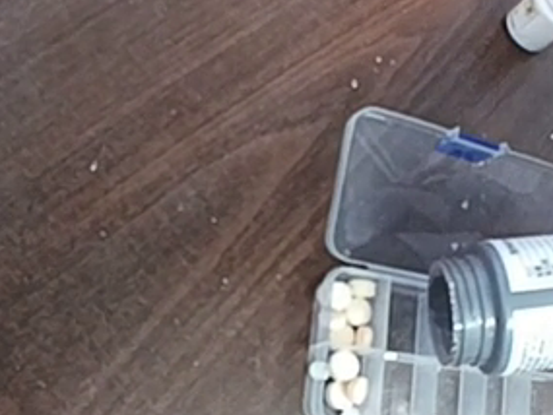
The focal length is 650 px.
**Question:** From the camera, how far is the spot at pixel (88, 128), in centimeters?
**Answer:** 26.4 centimeters

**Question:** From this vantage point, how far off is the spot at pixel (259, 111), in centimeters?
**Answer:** 29.1 centimeters

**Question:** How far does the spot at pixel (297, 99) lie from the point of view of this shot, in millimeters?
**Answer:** 298 millimeters

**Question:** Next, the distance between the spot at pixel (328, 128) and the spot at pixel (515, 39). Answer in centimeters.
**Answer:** 14.2 centimeters

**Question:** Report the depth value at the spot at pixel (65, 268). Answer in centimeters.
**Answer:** 24.3 centimeters

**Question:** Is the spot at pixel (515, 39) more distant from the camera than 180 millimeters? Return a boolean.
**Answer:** True

